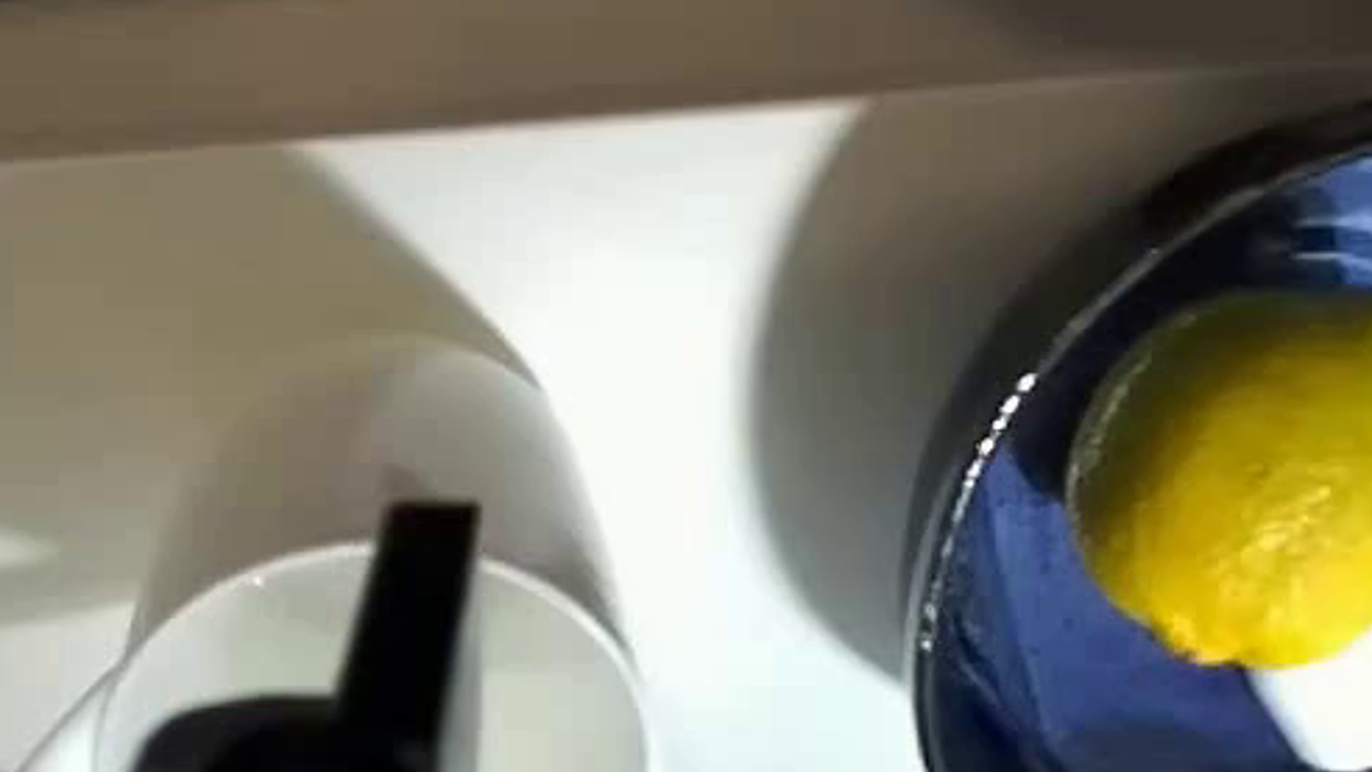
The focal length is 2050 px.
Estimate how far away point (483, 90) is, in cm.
41.1
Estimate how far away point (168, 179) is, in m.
0.391
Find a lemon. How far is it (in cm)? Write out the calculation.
Position in the image: (1259, 466)
Opposite edges: (1261, 294), (1261, 664)
Apparent span = 664 - 294 = 370 px
Actual span ≈ 7.0 cm
Distance from the camera = focal length · actual span / apparent span = 2050 · 7.0 / 370 = 38.8 cm
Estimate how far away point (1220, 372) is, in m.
0.376
